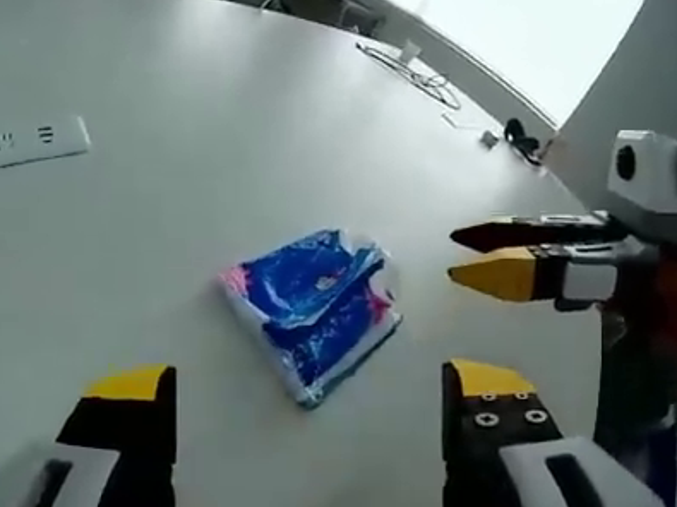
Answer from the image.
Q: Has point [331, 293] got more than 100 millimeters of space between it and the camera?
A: yep
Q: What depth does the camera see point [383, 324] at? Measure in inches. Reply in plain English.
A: The distance from the camera to point [383, 324] is 11.6 inches.
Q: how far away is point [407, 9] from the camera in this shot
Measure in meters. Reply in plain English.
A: Point [407, 9] is at a depth of 1.978 meters.
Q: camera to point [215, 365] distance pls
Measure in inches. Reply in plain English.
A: Relative to the camera, point [215, 365] sits at a depth of 8.1 inches.
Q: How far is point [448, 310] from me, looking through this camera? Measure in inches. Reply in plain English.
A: The z-distance from the camera to point [448, 310] is 14.2 inches.
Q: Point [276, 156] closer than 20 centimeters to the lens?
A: nope
